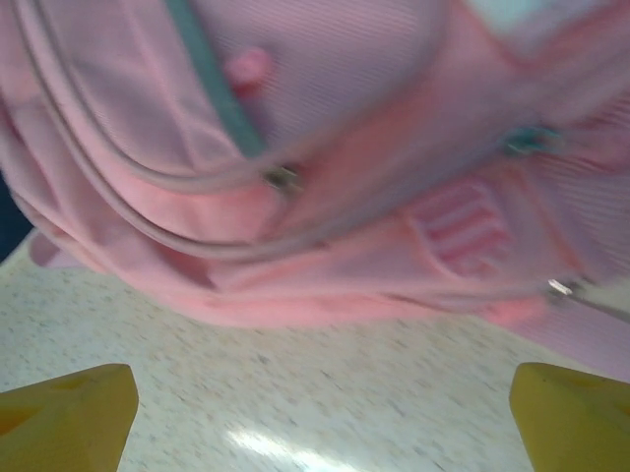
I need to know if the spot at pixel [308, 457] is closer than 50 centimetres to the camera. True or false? true
